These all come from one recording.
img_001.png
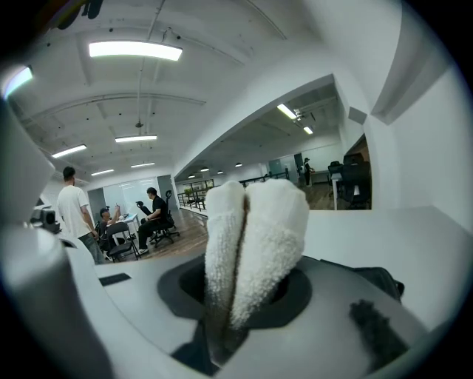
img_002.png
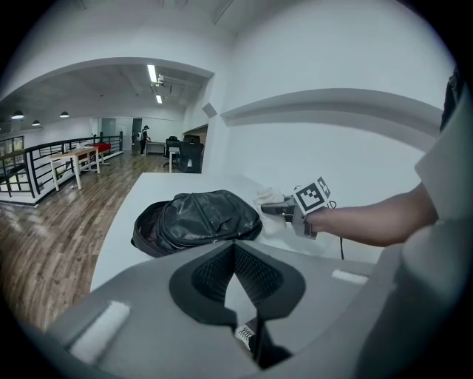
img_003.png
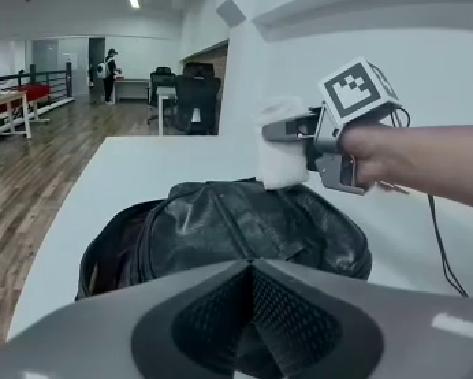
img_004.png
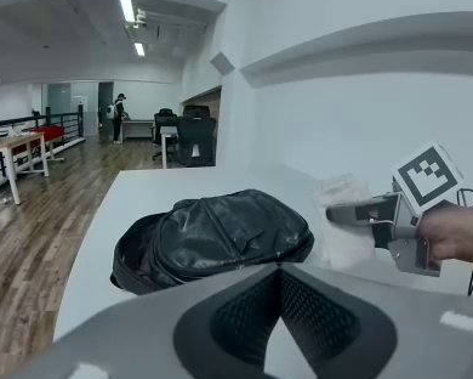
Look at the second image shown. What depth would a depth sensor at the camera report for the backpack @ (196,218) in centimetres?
Roughly 31 cm
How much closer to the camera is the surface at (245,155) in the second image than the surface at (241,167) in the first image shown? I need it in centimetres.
379 cm
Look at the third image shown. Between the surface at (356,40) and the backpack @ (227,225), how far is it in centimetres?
Roughly 95 cm
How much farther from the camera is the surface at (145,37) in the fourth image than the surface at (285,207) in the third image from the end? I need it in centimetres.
314 cm
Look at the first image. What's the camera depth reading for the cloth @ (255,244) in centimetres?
Roughly 6 cm
